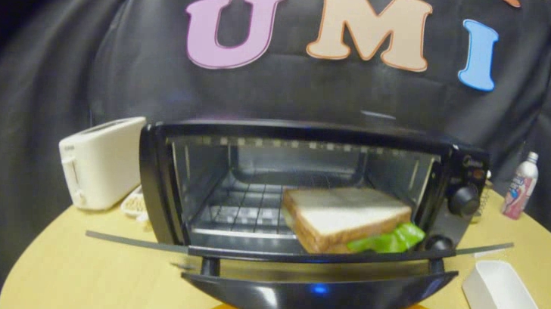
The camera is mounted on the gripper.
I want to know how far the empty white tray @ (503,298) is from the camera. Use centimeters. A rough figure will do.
That's 16cm.
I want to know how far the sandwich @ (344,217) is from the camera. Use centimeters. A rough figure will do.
That's 20cm.
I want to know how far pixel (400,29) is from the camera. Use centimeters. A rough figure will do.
That's 55cm.
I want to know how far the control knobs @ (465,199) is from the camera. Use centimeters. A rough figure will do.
That's 18cm.
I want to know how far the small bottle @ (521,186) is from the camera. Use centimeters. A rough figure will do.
That's 35cm.
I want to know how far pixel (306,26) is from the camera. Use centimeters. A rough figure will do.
That's 56cm.
